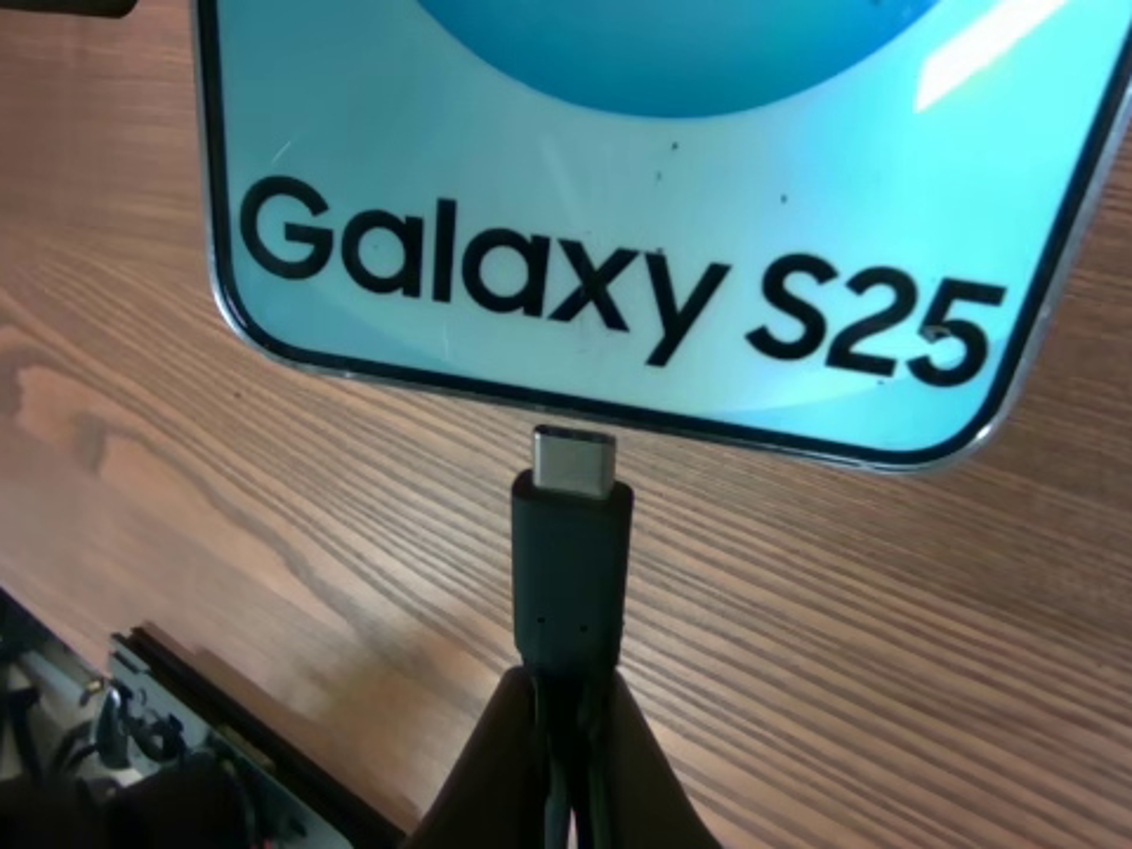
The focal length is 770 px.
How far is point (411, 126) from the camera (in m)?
0.061
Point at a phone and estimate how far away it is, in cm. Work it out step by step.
Location: (675, 215)
Endpoints: (211, 234), (1078, 234)
Span in the image = 1078 - 211 = 867 px
True span ~ 7.0 cm
Depth = focal length * true span / span in the image = 770 * 7.0 / 867 = 6.2 cm
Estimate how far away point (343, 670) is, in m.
0.407
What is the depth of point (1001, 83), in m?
0.054
